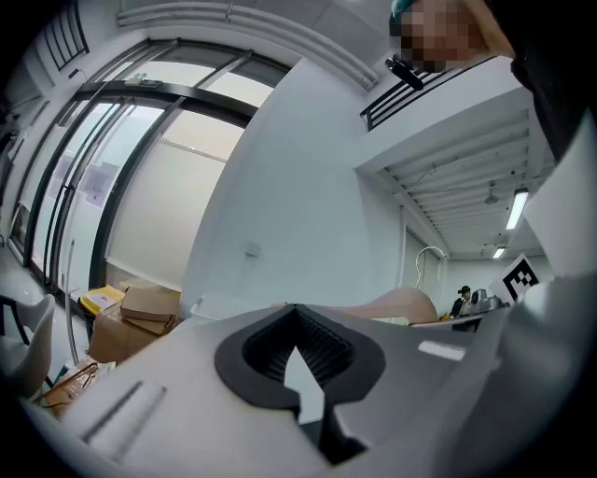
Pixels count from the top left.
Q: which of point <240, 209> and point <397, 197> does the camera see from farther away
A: point <397, 197>
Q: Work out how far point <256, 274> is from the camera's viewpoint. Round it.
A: 91 cm
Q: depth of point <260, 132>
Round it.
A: 102 cm
